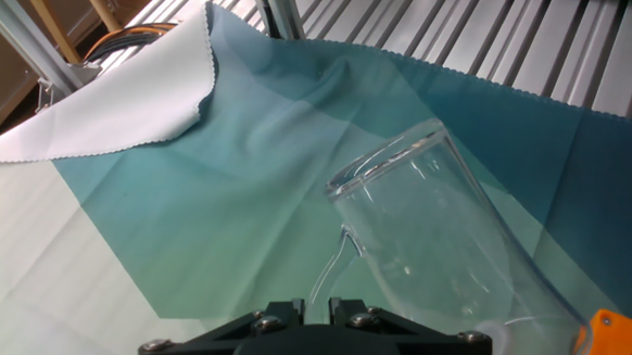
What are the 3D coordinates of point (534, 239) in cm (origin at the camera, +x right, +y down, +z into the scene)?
(18.7, 5.3, 41.8)

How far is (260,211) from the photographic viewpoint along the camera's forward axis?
0.495 metres

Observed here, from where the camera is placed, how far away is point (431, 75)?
0.539 metres

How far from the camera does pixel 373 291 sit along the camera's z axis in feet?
1.386

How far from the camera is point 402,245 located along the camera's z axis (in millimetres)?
419

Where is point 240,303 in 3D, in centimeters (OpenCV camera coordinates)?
(-6.7, 11.3, 44.2)

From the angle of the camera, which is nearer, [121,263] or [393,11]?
[121,263]

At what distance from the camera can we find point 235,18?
1.928ft

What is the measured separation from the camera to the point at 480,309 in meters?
0.388

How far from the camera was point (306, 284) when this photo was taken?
439 millimetres

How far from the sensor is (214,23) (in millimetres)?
618

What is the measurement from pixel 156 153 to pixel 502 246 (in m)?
0.385

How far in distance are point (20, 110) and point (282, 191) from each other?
6.133 feet

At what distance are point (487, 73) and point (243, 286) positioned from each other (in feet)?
1.124

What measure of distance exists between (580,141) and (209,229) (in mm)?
369

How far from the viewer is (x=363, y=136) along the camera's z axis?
0.520 meters

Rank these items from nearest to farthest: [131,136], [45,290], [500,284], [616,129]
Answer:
[500,284]
[616,129]
[45,290]
[131,136]

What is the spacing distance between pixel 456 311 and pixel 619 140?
0.229 m

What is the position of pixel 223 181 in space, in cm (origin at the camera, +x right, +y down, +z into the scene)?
(-9.9, 0.5, 52.5)

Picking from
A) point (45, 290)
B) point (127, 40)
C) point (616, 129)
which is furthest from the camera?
point (127, 40)

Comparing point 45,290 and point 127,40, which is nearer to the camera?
point 45,290

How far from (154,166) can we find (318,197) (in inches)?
7.88

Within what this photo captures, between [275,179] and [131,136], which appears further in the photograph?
[131,136]
